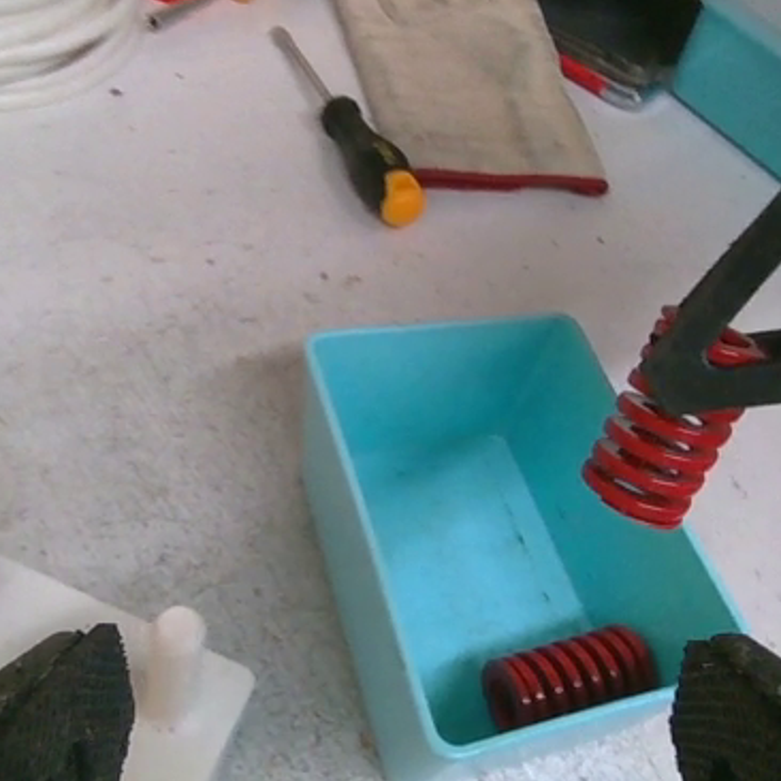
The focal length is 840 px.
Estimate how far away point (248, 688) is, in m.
0.263
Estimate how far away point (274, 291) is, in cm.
39.5
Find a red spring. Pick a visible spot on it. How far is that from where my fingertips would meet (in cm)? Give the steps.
Where the fingertips would meet: at (412, 682), depth: about 9.5 cm
Red spring: at (579, 673), depth: about 27.5 cm
Ahead = object depth - fingertip depth = 27.5 - 9.5 = 18.0 cm
Right of the fingertips: about 5.7 cm
Down from the fingertips: about 6.0 cm
Straight-line distance = sqrt(ahead^2 + right^2 + down^2) = sqrt(18.0^2 + 5.7^2 + 6.0^2) = 19.8 cm
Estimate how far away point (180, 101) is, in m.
0.472
